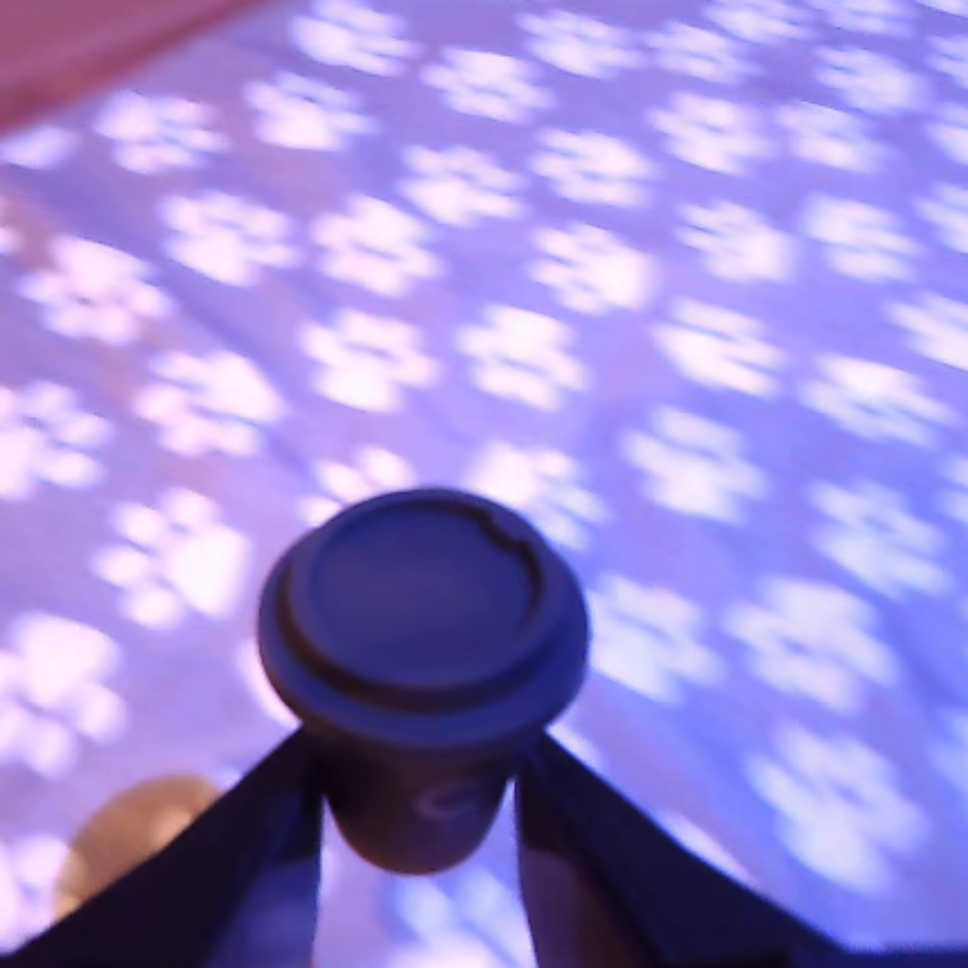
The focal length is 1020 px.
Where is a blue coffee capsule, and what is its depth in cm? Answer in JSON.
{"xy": [420, 660], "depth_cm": 9.9}
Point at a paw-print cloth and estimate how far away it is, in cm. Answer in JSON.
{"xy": [772, 319], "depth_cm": 28.8}
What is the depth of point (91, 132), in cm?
28.7
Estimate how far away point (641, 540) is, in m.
0.248
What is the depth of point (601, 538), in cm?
24.6
